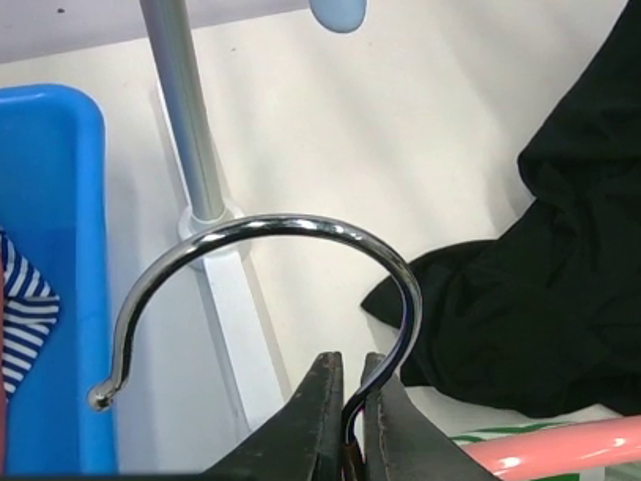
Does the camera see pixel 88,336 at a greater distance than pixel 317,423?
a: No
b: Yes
b
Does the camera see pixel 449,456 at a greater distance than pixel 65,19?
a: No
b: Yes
a
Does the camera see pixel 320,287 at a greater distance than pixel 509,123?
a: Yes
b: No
b
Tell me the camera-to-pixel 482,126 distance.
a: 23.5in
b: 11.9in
a
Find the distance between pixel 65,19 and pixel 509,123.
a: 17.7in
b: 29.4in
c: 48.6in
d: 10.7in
a
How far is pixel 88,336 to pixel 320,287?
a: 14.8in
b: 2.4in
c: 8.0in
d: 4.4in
c
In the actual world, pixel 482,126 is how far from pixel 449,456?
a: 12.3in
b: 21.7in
b
